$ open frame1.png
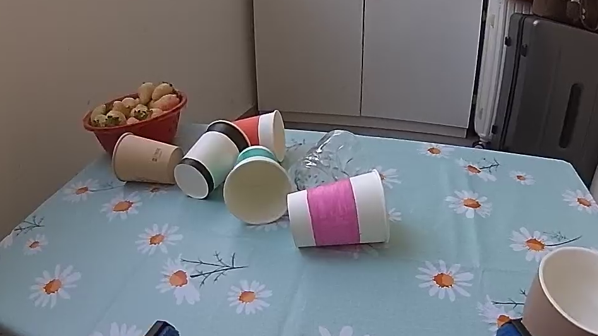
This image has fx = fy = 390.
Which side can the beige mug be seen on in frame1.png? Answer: right
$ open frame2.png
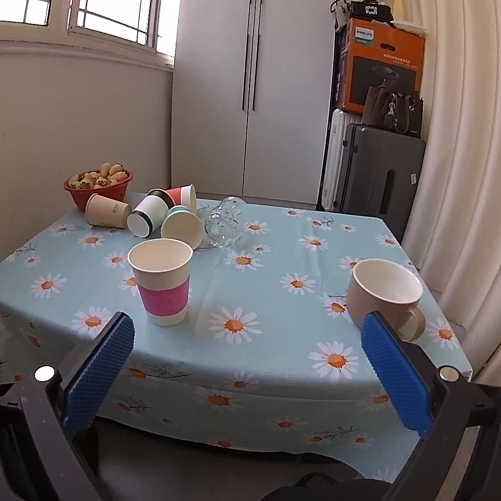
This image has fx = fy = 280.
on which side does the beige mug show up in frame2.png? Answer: right
